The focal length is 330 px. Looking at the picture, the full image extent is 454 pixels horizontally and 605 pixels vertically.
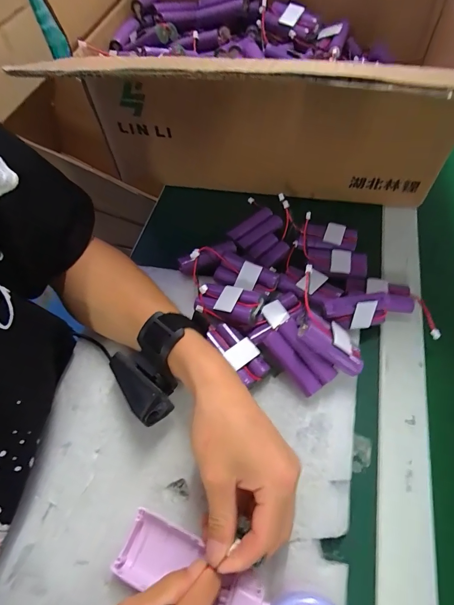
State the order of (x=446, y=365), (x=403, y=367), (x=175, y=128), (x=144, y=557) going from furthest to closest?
(x=446, y=365), (x=175, y=128), (x=403, y=367), (x=144, y=557)

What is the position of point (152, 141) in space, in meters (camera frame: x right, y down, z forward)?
(-0.092, -0.199, 0.413)

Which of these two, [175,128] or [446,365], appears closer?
[175,128]

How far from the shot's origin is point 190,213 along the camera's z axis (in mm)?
468

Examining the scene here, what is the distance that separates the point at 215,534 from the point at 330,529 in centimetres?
9.7

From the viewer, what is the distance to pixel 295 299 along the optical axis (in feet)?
1.13

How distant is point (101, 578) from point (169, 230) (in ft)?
1.27

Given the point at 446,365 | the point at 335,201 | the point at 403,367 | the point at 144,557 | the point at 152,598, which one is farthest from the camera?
the point at 446,365

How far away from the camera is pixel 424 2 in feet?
1.52

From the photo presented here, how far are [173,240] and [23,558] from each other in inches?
14.76

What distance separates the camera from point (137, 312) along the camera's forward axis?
0.984 ft

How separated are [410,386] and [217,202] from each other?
0.32 metres

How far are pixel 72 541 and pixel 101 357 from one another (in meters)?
0.15

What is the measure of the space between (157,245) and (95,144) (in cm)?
53.7

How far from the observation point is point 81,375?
1.079 ft

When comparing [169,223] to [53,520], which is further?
[169,223]

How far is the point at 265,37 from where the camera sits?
40.7cm

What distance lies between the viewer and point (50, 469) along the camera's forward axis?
28.2 centimetres

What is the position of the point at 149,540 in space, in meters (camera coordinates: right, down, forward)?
(-0.059, 0.182, 0.256)

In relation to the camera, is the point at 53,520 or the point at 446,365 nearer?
the point at 53,520

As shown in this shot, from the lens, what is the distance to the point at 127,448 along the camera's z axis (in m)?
0.30

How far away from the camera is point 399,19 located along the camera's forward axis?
1.684ft

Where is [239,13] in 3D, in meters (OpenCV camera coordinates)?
(0.016, -0.362, 0.419)
